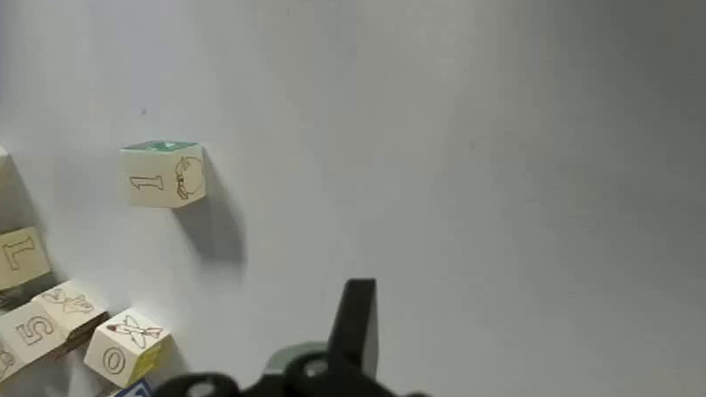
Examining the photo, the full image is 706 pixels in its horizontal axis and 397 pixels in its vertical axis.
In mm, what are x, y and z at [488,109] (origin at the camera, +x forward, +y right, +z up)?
(313, 66, 44)

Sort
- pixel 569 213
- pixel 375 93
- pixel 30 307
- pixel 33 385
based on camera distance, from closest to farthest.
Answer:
pixel 569 213 → pixel 375 93 → pixel 30 307 → pixel 33 385

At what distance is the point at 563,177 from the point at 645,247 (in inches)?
2.10

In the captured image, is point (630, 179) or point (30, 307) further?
point (30, 307)

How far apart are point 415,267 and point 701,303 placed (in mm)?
147

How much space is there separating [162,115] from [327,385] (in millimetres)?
298

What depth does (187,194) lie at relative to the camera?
36.4 cm

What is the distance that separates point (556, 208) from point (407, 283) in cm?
9.2

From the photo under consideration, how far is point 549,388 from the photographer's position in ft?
1.113

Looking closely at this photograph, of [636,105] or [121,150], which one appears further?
[121,150]

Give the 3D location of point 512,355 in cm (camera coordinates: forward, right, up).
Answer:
(34.2, 8.7, -8.6)

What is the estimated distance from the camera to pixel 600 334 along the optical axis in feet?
1.055

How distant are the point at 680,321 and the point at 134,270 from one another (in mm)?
317

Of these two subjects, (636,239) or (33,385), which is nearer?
(636,239)

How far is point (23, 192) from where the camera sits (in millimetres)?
430

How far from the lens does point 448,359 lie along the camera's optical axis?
1.168 feet

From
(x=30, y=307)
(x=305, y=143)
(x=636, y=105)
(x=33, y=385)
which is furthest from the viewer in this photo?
(x=33, y=385)

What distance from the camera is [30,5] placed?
0.392 meters

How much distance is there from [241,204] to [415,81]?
0.125 m

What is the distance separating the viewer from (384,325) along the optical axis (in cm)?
36.5

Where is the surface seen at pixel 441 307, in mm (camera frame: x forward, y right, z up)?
(350, 49, -60)

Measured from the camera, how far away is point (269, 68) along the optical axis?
34.9cm

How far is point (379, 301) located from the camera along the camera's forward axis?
362 millimetres
